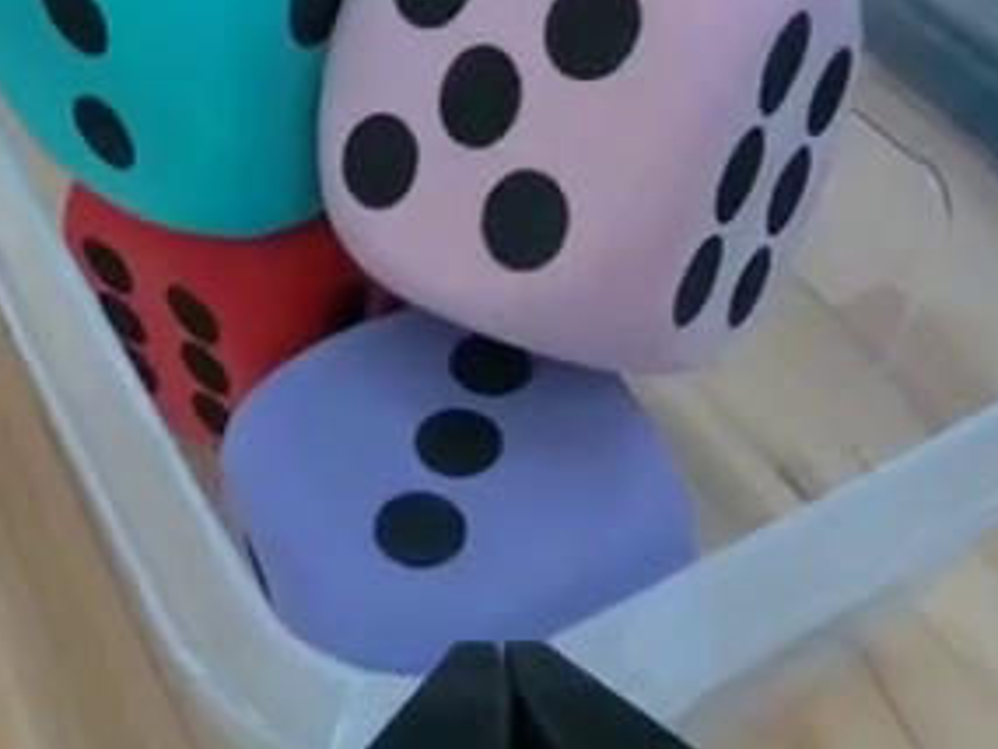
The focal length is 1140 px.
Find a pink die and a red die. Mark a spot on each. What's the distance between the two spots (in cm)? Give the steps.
Pink die: pixel (590, 64), depth ≈ 18.7 cm
Red die: pixel (225, 306), depth ≈ 26.1 cm
Offset across the image ≈ 7.6 cm
Depth offset = 26.1 − 18.7 = 7.4 cm
Straight-line distance = √(offset across the image² + depth offset²) = √(7.6² + 7.4²) = 10.6 cm
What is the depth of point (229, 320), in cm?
26.4
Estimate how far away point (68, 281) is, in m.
0.16
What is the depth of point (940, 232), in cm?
37.2
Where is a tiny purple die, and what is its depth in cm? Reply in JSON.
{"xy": [456, 498], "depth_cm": 21.6}
